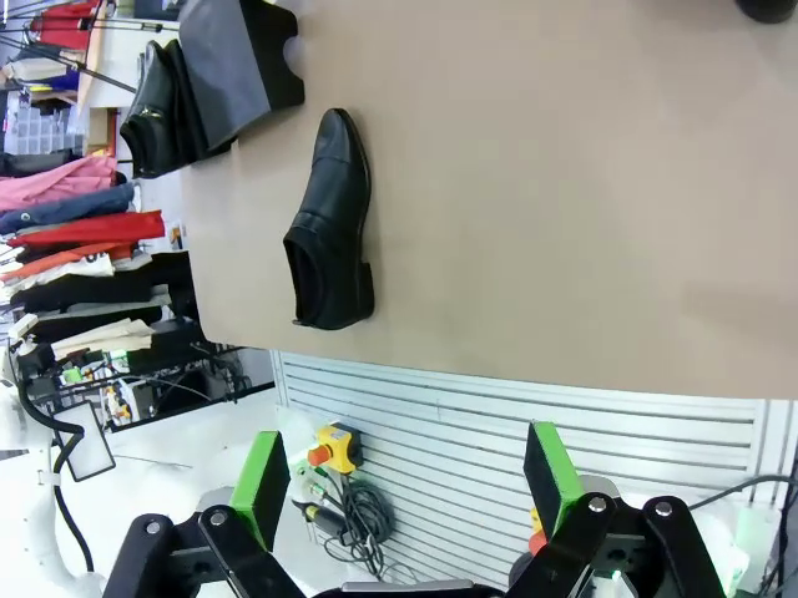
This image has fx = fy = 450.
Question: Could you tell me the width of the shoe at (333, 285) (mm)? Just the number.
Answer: 83

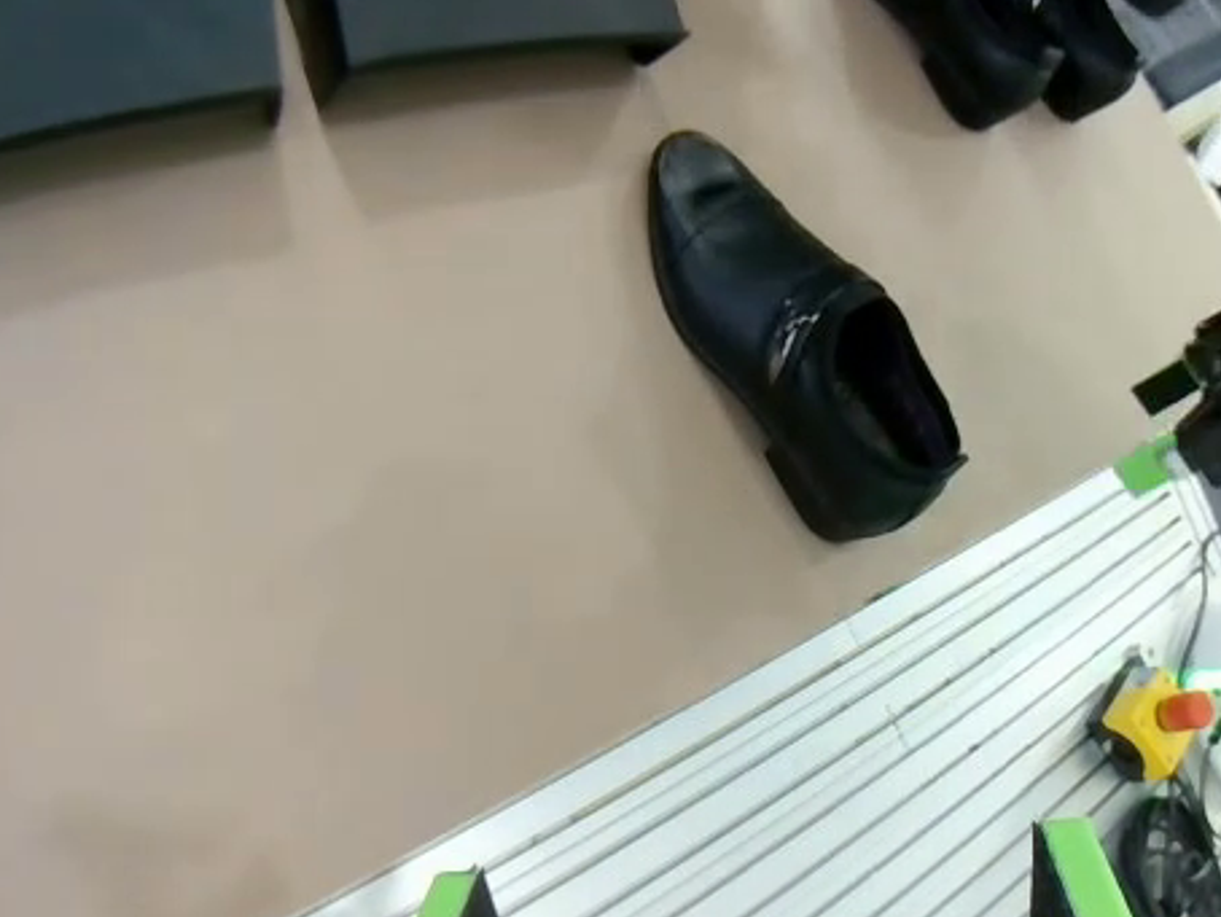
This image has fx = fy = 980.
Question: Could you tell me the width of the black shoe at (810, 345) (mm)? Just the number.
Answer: 100

